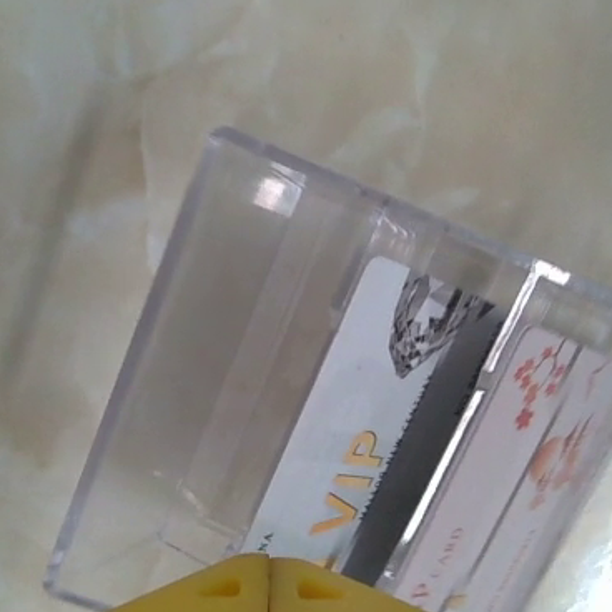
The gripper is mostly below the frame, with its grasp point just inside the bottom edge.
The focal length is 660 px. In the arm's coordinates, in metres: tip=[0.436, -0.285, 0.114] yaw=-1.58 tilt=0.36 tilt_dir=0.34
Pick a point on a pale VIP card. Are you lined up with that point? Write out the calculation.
Pale VIP card: pixel (466, 511)
Going straight down, the gripper lands at: (296, 489)
Error right in the image: about 0.038 m
Error up in the image: about -0.009 m
Image right, in the arm's axes = (cos(yaw), sin(yaw)) = (cos(-1.58), sin(-1.58)) = (-0.009, -1.000)
Image up, in the arm's axes = (-sin(yaw), cos(yaw)) = (1.000, -0.009)
Move = error right * image right + error up * image up = 0.038 * (-0.009, -1.000) + (-0.009) * (1.000, -0.009) = (-0.009, -0.038) m
New position = tip + move = (0.436, -0.285) + (-0.009, -0.038) = (0.427, -0.323) m
Length of the move = sqrt((-0.009)^2 + (-0.038)^2) = 0.039 m
Lined up (within 0.02 m)? 0.039 >= 0.02, so no
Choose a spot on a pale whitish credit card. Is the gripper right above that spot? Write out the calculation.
Pale whitish credit card: pixel (393, 336)
Going straight down, the gripper lands at: (296, 489)
Error right in the image: about 0.020 m
Error up in the image: about 0.032 m
Image right, in the arm's axes = (cos(yaw), sin(yaw)) = (cos(-1.58), sin(-1.58)) = (-0.009, -1.000)
Image up, in the arm's axes = (-sin(yaw), cos(yaw)) = (1.000, -0.009)
Move = error right * image right + error up * image up = 0.020 * (-0.009, -1.000) + 0.032 * (1.000, -0.009) = (0.032, -0.020) m
New position = tip + move = (0.436, -0.285) + (0.032, -0.020) = (0.468, -0.305) m
Length of the move = sqrt(0.032^2 + (-0.020)^2) = 0.038 m
Lined up (within 0.02 m)? 0.038 >= 0.02, so no
